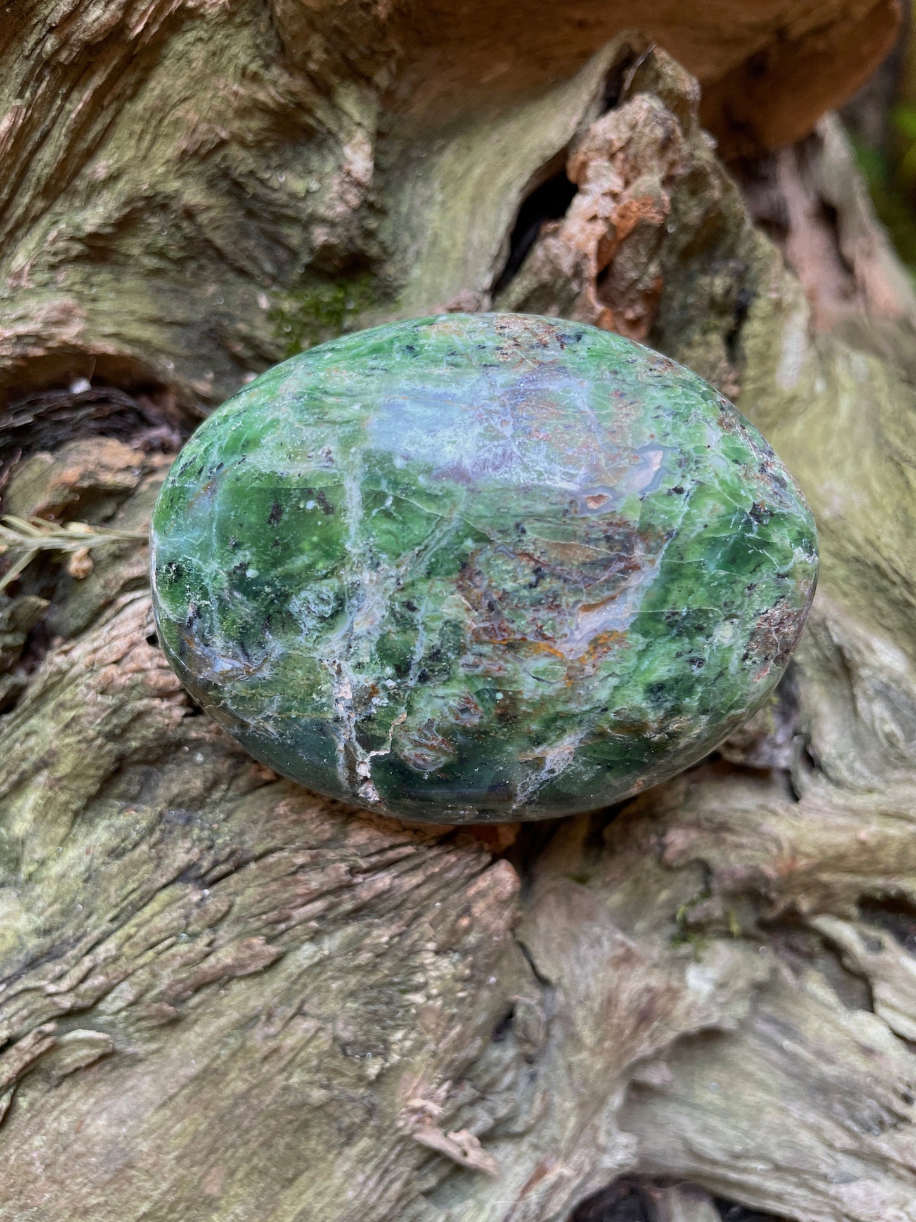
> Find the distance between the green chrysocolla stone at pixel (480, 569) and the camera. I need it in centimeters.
11.8 cm
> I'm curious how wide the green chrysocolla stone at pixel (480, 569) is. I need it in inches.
2.2 in
